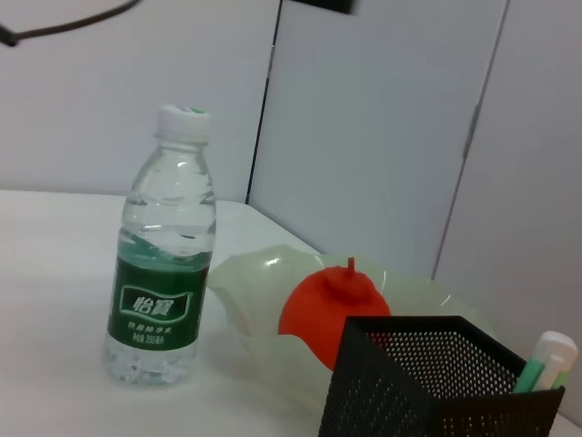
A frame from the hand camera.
Which is the more distant of the glue at column 547, row 359 and the bottle at column 164, row 265?
Answer:
The bottle is further away.
The pen holder at column 423, row 404 — depth?
Answer:
It's roughly 0.236 meters from the lens.
How far would I have to move to get from point column 402, row 313 to the orange at column 335, row 306 in a straight line?
Answer:
roughly 0.097 meters
I'm trying to tell which is farther from the camera, the orange at column 335, row 306 or point column 59, row 62.
Answer:
That's point column 59, row 62.
Who is nearer to the camera, point column 402, row 313 or point column 313, row 100?
Answer:
The closer one is point column 402, row 313.
How much is the distance from point column 313, row 100 to the bottle at column 164, row 265?
Answer:
Straight line: 0.453 meters.
the depth at point column 22, row 94?
Answer:
Depth: 0.747 meters.
